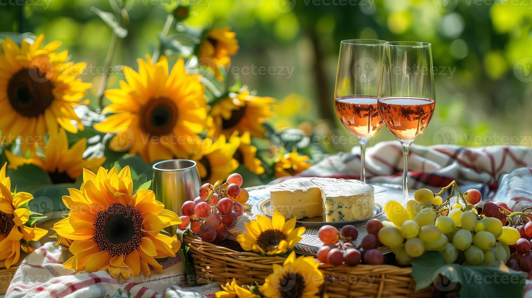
the metal tumbler real width: 67 mm.
required jaw opening for the wine glass at (406, 94): 72 mm.
the cheese plate at (319, 219) size along longest axis: 169 mm.
the cut cheese wedge span: 138 mm.
the wine glass at (406, 94) tip-to-tip length: 209 mm.
